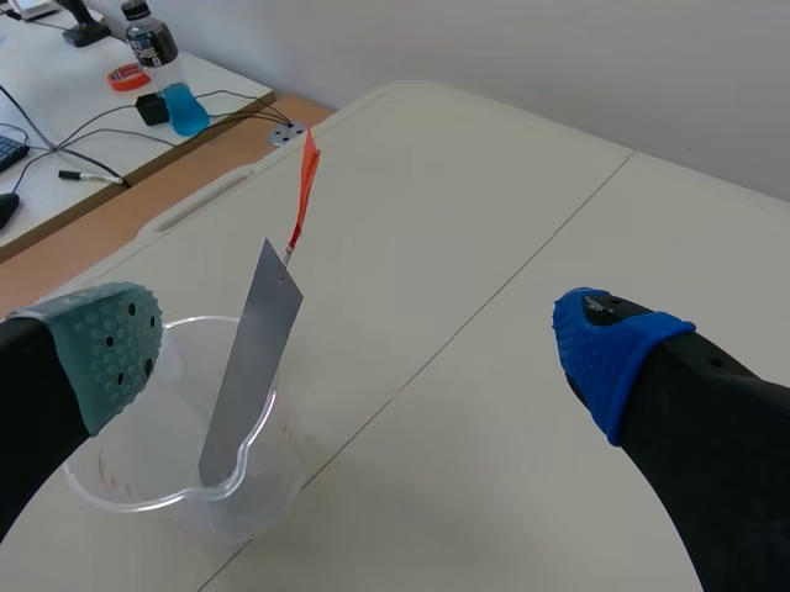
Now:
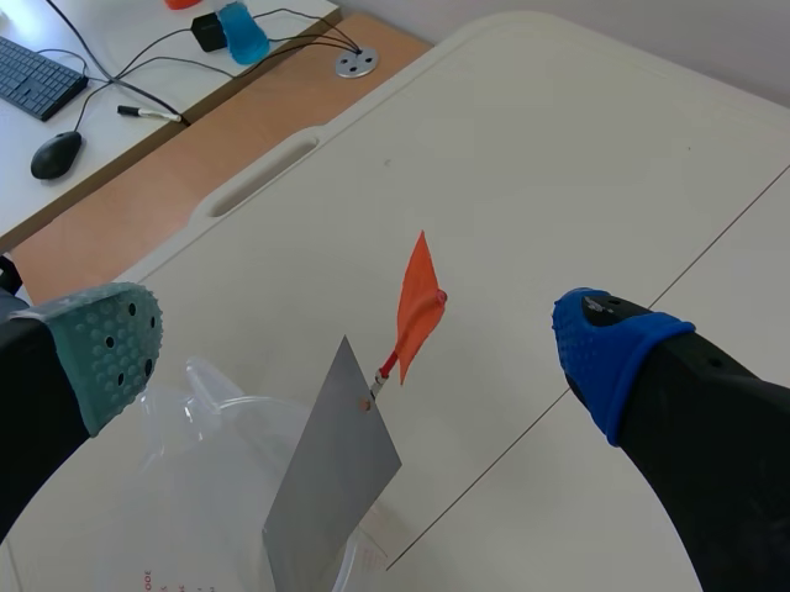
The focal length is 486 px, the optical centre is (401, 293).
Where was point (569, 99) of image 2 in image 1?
[455, 137]
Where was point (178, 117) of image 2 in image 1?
[119, 180]
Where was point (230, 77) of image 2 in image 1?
[171, 146]
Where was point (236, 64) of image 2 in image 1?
[177, 135]
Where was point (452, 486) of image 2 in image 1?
[364, 414]
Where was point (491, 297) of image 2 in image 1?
[395, 276]
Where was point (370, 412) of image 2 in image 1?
[284, 282]
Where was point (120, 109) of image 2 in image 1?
[61, 173]
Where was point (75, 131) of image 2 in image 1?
[13, 193]
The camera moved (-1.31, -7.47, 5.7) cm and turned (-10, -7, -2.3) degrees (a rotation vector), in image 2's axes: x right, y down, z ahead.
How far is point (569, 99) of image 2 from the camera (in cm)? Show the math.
In image 1: (455, 137)
Lens distortion: small
Corrected for the turn = (455, 137) rotated by (10, 7, 2.3) degrees = (532, 36)
Parallax in y = 36 − 99 = -63 px
Pixels from centre = 36 − 293 = -257 px
Depth = (focal length × move down − pixels from centre × move ahead) / parallax = (486 × (-7.47) − (-257) × 5.7) / (-63) = (-3630.42 − (-1464.9)) / (-63) = -2165.52 / (-63) = 34.4 cm
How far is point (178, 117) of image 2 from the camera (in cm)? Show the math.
In image 1: (119, 180)
Lens distortion: small
Corrected for the turn = (119, 180) rotated by (10, 7, 2.3) degrees = (186, 86)
Parallax in y = 86 − 117 = -31 px
Pixels from centre = 86 − 293 = -207 px
Depth = (focal length × move down − pixels from centre × move ahead) / parallax = (486 × (-7.47) − (-207) × 5.7) / (-31) = (-3630.42 − (-1179.9)) / (-31) = -2450.52 / (-31) = 79.0 cm
